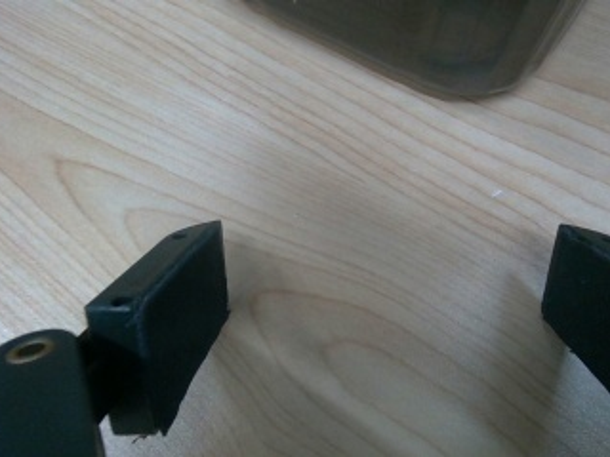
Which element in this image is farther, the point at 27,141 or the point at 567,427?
the point at 27,141

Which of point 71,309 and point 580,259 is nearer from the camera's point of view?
point 580,259

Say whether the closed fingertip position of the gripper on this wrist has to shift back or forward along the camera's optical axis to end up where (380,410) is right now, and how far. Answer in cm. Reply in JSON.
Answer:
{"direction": "back", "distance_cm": 2.1}

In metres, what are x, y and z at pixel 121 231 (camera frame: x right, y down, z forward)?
(-0.050, 0.001, 0.117)

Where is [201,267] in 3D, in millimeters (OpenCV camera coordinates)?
(-19, 7, 81)

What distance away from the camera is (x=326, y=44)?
147mm

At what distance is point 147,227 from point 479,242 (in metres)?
0.090

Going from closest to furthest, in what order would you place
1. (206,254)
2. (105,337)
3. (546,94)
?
(105,337)
(206,254)
(546,94)

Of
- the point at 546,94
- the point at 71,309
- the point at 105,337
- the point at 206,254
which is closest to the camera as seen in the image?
the point at 105,337

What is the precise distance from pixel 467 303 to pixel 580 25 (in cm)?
12.0

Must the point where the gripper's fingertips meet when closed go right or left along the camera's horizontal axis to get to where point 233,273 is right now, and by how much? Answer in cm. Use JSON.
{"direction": "left", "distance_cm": 3.8}

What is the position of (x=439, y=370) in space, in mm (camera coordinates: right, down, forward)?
(31, 33, 93)

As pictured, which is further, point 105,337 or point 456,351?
point 456,351

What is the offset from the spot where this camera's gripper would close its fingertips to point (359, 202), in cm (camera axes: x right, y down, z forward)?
(-0.4, -1.4, 0.4)

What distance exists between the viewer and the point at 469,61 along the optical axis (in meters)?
0.126

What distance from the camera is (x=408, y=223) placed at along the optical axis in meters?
0.111

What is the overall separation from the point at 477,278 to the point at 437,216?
2.0 centimetres

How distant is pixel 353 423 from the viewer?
0.089 meters

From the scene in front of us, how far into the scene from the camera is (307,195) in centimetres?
11.8

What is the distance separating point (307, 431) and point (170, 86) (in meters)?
0.115

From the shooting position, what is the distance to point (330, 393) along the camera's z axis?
93mm

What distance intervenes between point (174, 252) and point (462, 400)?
0.069 meters

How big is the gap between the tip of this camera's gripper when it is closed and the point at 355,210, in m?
0.013

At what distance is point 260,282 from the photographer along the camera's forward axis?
0.107m

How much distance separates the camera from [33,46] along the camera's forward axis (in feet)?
0.518

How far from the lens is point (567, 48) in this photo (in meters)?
0.137

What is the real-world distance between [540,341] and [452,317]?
2.1 cm
